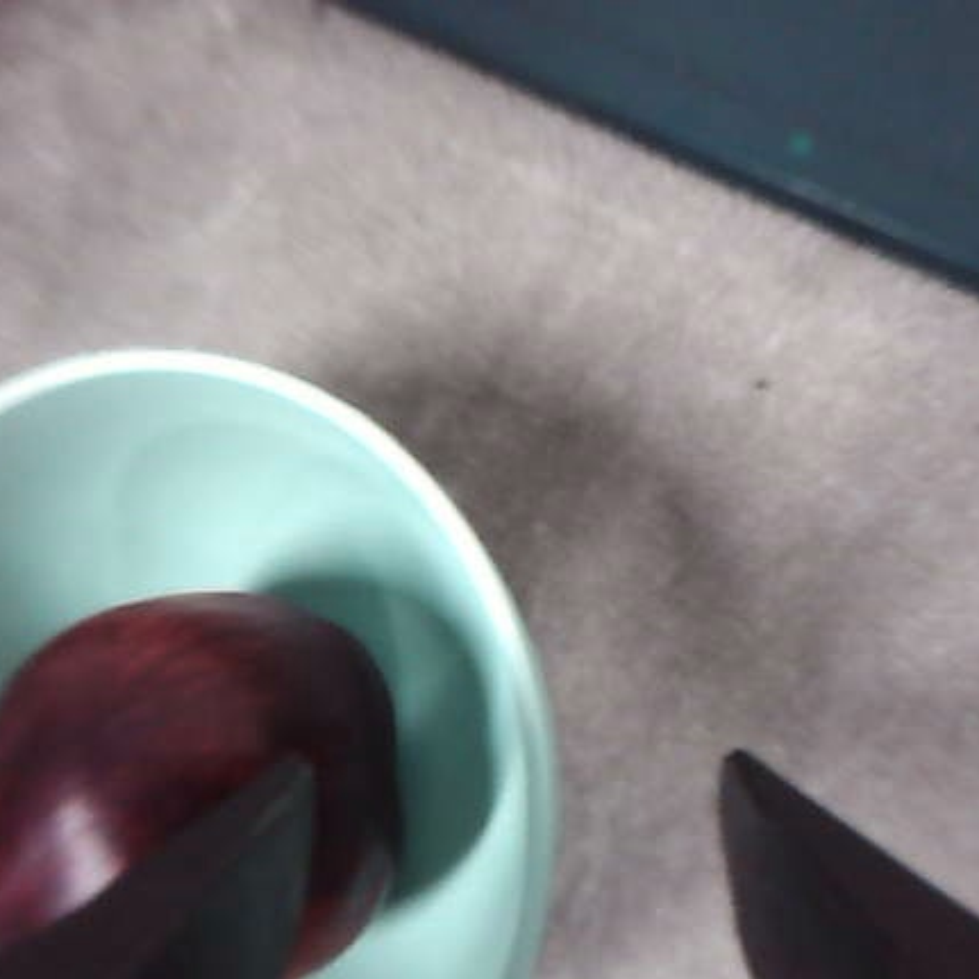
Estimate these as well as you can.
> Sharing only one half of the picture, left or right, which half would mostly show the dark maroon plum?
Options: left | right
left
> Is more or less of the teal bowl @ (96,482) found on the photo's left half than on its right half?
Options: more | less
more
